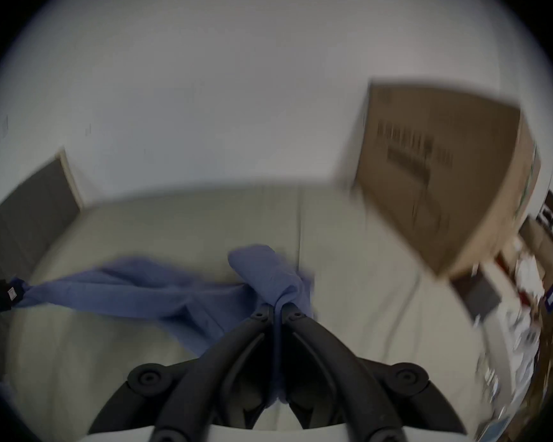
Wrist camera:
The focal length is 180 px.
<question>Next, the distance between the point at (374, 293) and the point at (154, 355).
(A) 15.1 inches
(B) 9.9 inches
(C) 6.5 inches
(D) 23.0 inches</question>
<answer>A</answer>
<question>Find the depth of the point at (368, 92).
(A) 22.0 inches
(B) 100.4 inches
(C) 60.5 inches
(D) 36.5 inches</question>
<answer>A</answer>
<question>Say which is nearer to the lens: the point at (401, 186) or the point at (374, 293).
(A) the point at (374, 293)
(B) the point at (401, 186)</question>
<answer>A</answer>
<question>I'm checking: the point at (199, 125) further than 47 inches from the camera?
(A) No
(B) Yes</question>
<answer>A</answer>
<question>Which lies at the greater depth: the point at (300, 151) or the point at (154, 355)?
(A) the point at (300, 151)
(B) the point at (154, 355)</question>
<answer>A</answer>
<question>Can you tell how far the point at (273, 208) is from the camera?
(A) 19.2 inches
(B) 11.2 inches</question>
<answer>A</answer>
